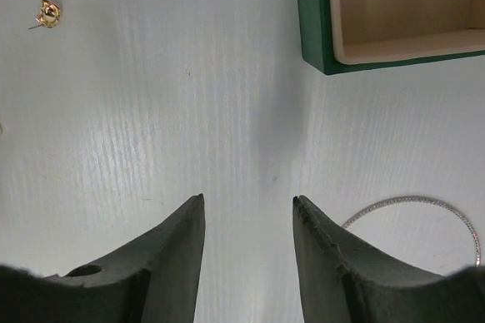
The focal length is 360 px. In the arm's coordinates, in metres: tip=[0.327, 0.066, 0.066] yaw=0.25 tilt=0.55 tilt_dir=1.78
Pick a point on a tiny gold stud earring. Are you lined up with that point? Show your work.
Tiny gold stud earring: at (48, 17)
Spot straight below the gripper: (246, 156)
Offset right in the picture ~ -0.096 m
Offset up in the picture ~ 0.075 m
Picture right, in the arm's axes = (cos(yaw), sin(yaw)) = (cos(0.25), sin(0.25)) = (0.969, 0.247)
Picture up, in the arm's axes = (-sin(yaw), cos(yaw)) = (-0.247, 0.969)
Move = offset right * picture right + offset up * picture up = -0.096 * (0.969, 0.247) + 0.075 * (-0.247, 0.969) = (-0.112, 0.049) m
Goal = tip + move = (0.327, 0.066) + (-0.112, 0.049) = (0.215, 0.115) m
Distance to move = sqrt((-0.112)**2 + 0.049**2) = 0.122 m
Lined up (within 0.02 m)? 0.122 >= 0.02, so no
